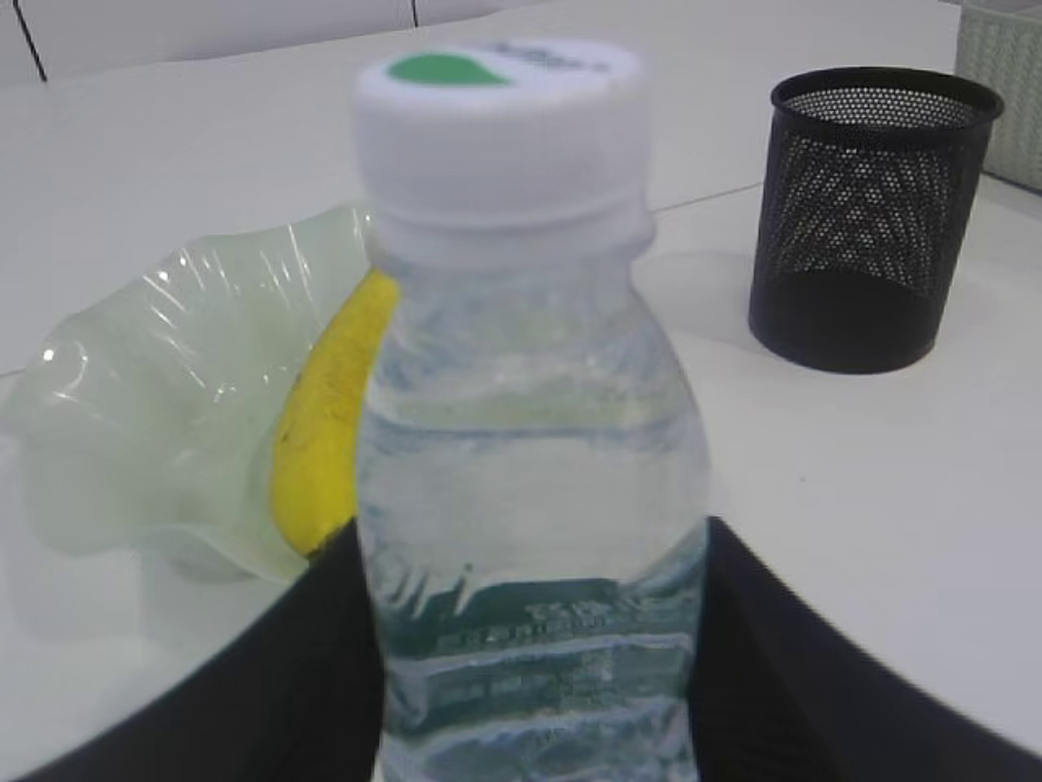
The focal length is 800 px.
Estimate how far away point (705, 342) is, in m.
0.363
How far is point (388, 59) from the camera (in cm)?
78.6
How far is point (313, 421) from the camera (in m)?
0.242
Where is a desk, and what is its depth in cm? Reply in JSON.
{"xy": [912, 538], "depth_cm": 26.4}
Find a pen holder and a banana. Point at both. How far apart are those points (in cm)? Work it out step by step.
Pen holder: pixel (871, 212), depth ≈ 29.9 cm
Banana: pixel (326, 422), depth ≈ 24.0 cm
Difference across the image ≈ 20.3 cm
Depth difference = 29.9 − 24.0 = 5.9 cm
Straight-line distance = √(difference across the image² + depth difference²) = √(20.3² + 5.9²) = 21.1 cm
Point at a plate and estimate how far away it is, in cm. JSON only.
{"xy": [145, 409], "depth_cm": 29.9}
